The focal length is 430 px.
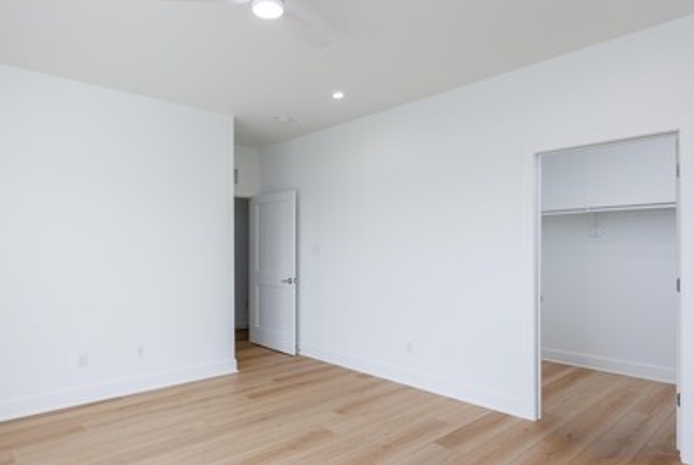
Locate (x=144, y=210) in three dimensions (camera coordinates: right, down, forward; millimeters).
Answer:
(-1957, -205, 3816)

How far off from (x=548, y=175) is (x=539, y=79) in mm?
1953

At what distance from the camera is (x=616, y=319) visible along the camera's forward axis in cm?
514

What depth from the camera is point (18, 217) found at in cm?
302

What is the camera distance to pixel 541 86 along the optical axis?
3677mm

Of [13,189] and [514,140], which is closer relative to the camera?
[13,189]

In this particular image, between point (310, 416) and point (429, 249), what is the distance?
6.22 ft

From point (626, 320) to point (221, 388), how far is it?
4283 millimetres

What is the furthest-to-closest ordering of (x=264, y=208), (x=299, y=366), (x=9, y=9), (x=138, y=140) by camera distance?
(x=264, y=208)
(x=299, y=366)
(x=138, y=140)
(x=9, y=9)

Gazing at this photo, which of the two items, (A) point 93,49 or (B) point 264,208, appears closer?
(A) point 93,49

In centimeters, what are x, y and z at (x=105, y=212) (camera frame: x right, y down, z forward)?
(-219, -18, 354)

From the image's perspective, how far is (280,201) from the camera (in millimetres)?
5505

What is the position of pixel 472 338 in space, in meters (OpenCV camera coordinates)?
(1.03, 0.93, 3.94)

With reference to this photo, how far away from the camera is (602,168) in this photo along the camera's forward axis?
504 cm

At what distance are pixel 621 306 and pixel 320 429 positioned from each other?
12.1ft

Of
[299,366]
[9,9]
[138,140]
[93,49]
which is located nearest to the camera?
[9,9]

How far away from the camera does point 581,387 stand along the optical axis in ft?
14.9

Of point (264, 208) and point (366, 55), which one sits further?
point (264, 208)

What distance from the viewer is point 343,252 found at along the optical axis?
16.4ft

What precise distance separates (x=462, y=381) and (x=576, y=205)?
2.45 metres

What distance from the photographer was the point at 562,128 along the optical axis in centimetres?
357

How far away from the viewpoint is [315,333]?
5.25m

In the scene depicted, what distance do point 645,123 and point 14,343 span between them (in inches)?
189
